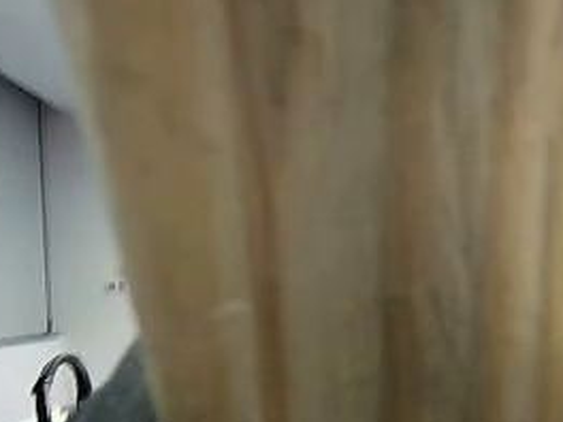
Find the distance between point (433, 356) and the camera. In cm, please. About 5.6 cm from the camera.
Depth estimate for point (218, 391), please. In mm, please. I'd say 61 mm.
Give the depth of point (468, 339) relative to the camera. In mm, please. It's roughly 54 mm from the lens.
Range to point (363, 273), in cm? Maybe 5.6 cm.
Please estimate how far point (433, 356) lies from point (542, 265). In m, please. roughly 0.013 m
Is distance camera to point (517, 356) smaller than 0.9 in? No
